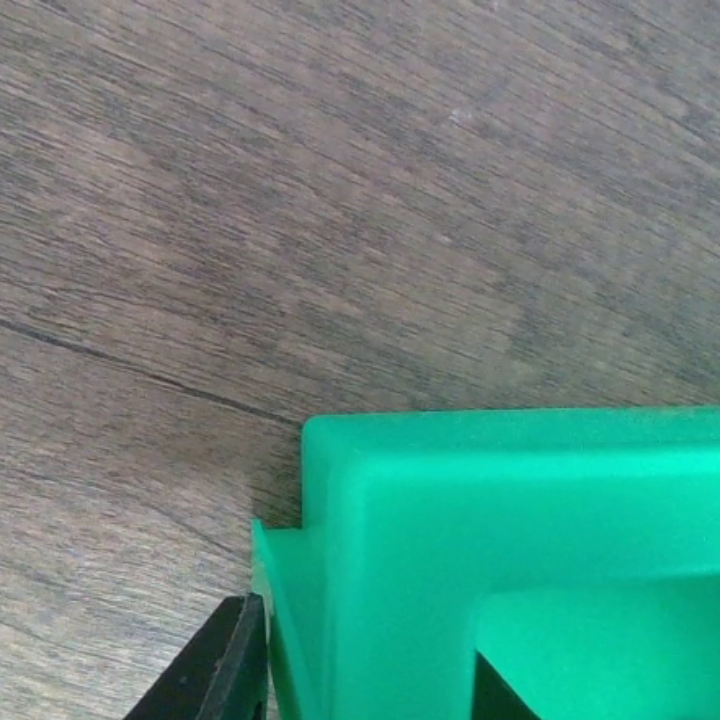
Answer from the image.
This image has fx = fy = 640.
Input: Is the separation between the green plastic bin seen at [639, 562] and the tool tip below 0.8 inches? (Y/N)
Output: N
